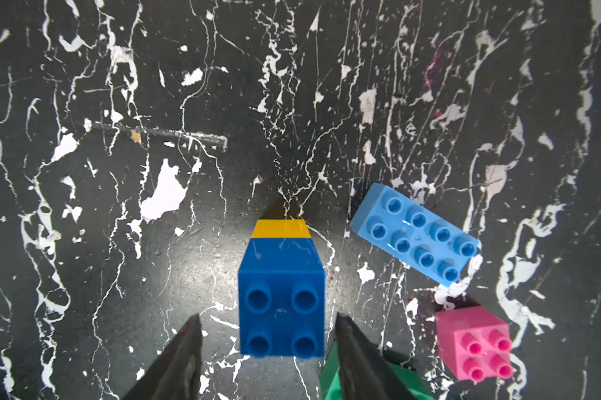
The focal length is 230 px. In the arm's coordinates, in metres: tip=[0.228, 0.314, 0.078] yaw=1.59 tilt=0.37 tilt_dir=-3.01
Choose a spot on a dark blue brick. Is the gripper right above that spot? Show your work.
Dark blue brick: at (282, 300)
Going straight down, the gripper lands at: (273, 326)
Gap right in the image ≈ 0.003 m
Gap up in the image ≈ 0.017 m
Image right, in the arm's axes = (cos(yaw), sin(yaw)) = (cos(1.59), sin(1.59)) = (-0.019, 1.000)
Image up, in the arm's axes = (-sin(yaw), cos(yaw)) = (-1.000, -0.019)
Move = gap right · image right + gap up · image up = 0.003 · (-0.019, 1.000) + 0.017 · (-1.000, -0.019) = (-0.017, 0.003) m
Target = tip + move = (0.228, 0.314) + (-0.017, 0.003) = (0.211, 0.317) m
Distance to move = √((-0.017)² + 0.003²) = 0.017 m
Lined up (within 0.02 m)? 0.017 < 0.02, so yes
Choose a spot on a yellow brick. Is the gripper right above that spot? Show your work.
Yellow brick: at (282, 229)
Going straight down, the gripper lands at: (273, 326)
Gap right in the image ≈ 0.003 m
Gap up in the image ≈ 0.028 m
Image right, in the arm's axes = (cos(yaw), sin(yaw)) = (cos(1.59), sin(1.59)) = (-0.019, 1.000)
Image up, in the arm's axes = (-sin(yaw), cos(yaw)) = (-1.000, -0.019)
Move = gap right · image right + gap up · image up = 0.003 · (-0.019, 1.000) + 0.028 · (-1.000, -0.019) = (-0.028, 0.002) m
Target = tip + move = (0.228, 0.314) + (-0.028, 0.002) = (0.200, 0.316) m
Distance to move = √((-0.028)² + 0.002²) = 0.028 m
Lined up (within 0.02 m)? 0.028 ≥ 0.02, so no
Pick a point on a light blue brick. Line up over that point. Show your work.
Light blue brick: at (414, 233)
Going straight down, the gripper lands at: (273, 326)
Gap right in the image ≈ 0.080 m
Gap up in the image ≈ 0.024 m
Image right, in the arm's axes = (cos(yaw), sin(yaw)) = (cos(1.59), sin(1.59)) = (-0.019, 1.000)
Image up, in the arm's axes = (-sin(yaw), cos(yaw)) = (-1.000, -0.019)
Move = gap right · image right + gap up · image up = 0.080 · (-0.019, 1.000) + 0.024 · (-1.000, -0.019) = (-0.026, 0.080) m
Target = tip + move = (0.228, 0.314) + (-0.026, 0.080) = (0.202, 0.394) m
Distance to move = √((-0.026)² + 0.080²) = 0.084 m
Lined up before the move (within 0.02 m)? 0.084 ≥ 0.02, so no
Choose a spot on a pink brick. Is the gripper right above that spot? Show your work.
Pink brick: at (472, 344)
Going straight down, the gripper lands at: (273, 326)
Gap right in the image ≈ 0.116 m
Gap up in the image ≈ -0.037 m
Image right, in the arm's axes = (cos(yaw), sin(yaw)) = (cos(1.59), sin(1.59)) = (-0.019, 1.000)
Image up, in the arm's axes = (-sin(yaw), cos(yaw)) = (-1.000, -0.019)
Move = gap right · image right + gap up · image up = 0.116 · (-0.019, 1.000) + (-0.037) · (-1.000, -0.019) = (0.035, 0.117) m
Target = tip + move = (0.228, 0.314) + (0.035, 0.117) = (0.263, 0.431) m
Distance to move = √(0.035² + 0.117²) = 0.122 m
Lined up (within 0.02 m)? 0.122 ≥ 0.02, so no
